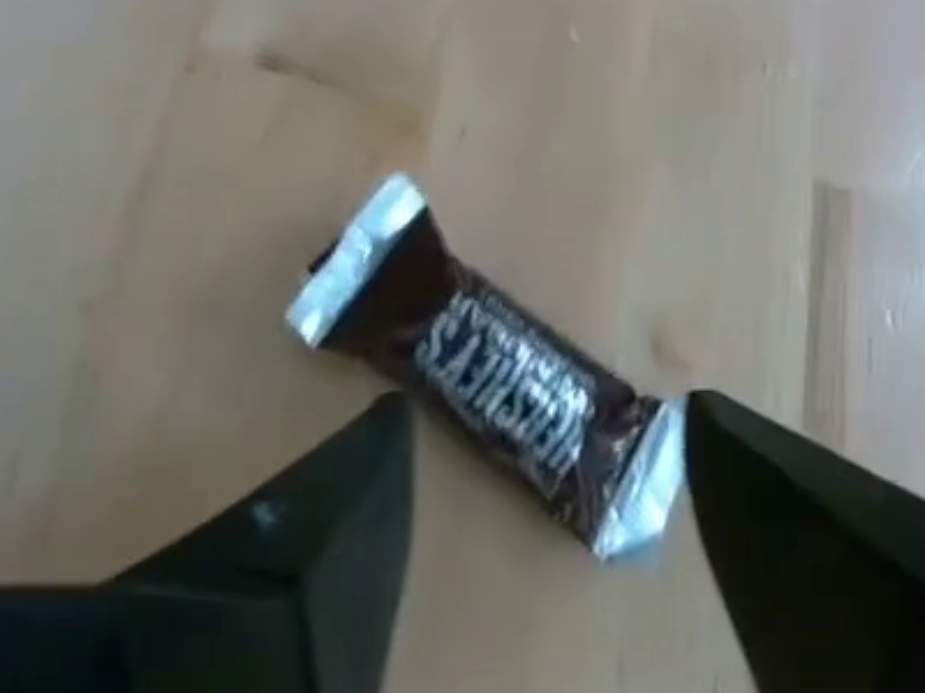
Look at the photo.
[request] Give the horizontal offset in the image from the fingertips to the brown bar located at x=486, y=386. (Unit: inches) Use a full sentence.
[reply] Lining my fingers up with the brown bar located at x=486, y=386 takes a sideways move of 0.5 in left.
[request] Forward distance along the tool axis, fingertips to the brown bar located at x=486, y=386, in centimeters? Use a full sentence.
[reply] Measured along the approach axis, the fingertips are short of the brown bar located at x=486, y=386 by 1.7 cm.
